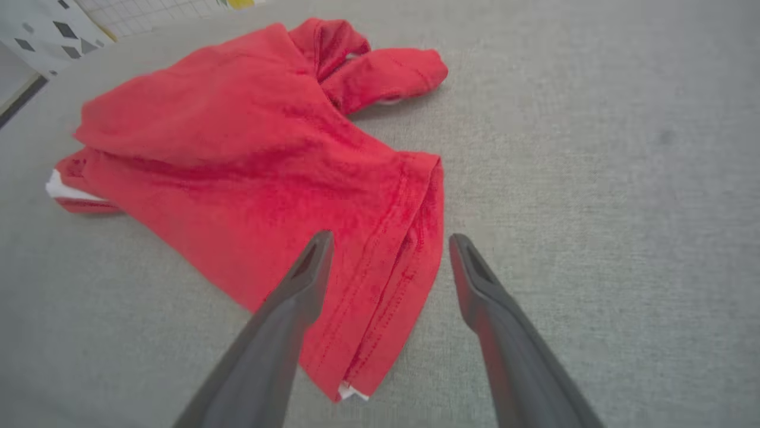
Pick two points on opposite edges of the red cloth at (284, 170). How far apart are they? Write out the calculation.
Actual size ≈ 17.6 cm
Endpoints: (207, 278), (370, 51)
Size in pixels = √((370 − 207)² + (278 − 51)²) = 279 px
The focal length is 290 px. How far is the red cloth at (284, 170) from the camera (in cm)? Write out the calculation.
Distance from the camera = focal length × actual size / size in pixels = 290 × 17.6 / 279 = 18.3 cm
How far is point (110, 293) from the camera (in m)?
0.20
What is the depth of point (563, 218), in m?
0.15
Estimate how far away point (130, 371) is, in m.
0.17
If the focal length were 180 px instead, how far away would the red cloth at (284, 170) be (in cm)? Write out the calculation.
Distance from the camera = focal length × actual size / size in pixels = 180 × 17.6 / 279 = 11.4 cm
